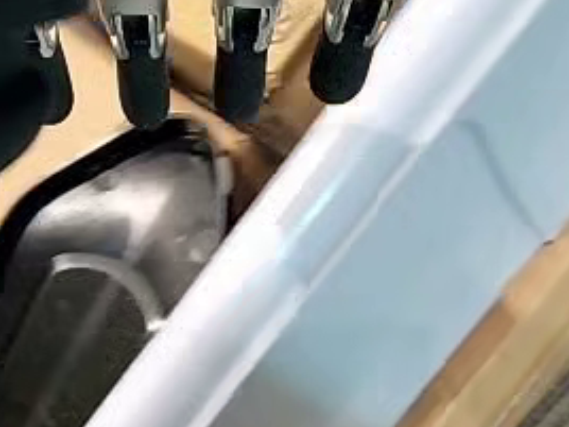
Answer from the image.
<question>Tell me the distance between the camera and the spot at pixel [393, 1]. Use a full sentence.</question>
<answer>The spot at pixel [393, 1] sits 5.4 inches from the camera.</answer>
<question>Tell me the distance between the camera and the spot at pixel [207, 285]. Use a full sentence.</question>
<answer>The spot at pixel [207, 285] sits 7.0 inches from the camera.</answer>
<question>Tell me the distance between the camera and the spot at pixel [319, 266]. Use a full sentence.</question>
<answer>The spot at pixel [319, 266] sits 7.1 inches from the camera.</answer>
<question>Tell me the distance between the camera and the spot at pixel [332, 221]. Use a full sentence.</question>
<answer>The spot at pixel [332, 221] sits 7.0 inches from the camera.</answer>
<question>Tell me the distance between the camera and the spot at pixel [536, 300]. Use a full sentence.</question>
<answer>The spot at pixel [536, 300] sits 17.8 inches from the camera.</answer>
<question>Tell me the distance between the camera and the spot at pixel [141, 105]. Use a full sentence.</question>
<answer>The spot at pixel [141, 105] sits 6.4 inches from the camera.</answer>
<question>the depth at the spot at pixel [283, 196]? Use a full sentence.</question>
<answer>The depth of the spot at pixel [283, 196] is 7.0 inches.</answer>
